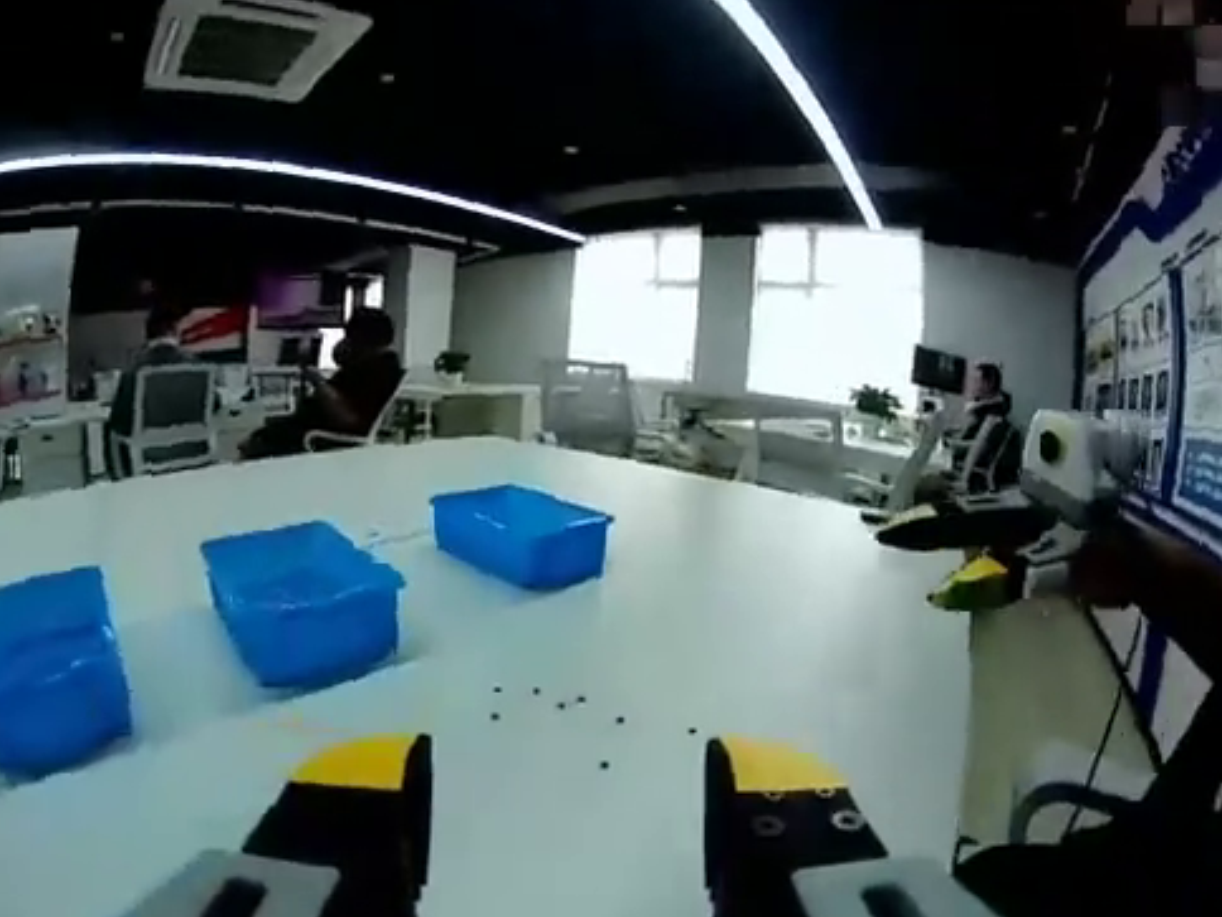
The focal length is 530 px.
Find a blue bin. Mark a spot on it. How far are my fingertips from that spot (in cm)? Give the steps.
Where the fingertips would meet: pixel (541, 701), depth ≈ 12.4 cm
Blue bin: pixel (533, 539), depth ≈ 45.9 cm
Forward = object depth − fingertip depth = 45.9 − 12.4 = 33.5 cm
Right of the fingertips ≈ -1.3 cm
Down from the fingertips ≈ -1.4 cm
Total distance = √(forward² + right² + down²) = √(33.5² + (-1.3)² + (-1.4)²) = 33.6 cm
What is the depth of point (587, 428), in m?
2.421
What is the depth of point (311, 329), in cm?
307.7
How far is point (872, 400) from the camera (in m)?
2.788
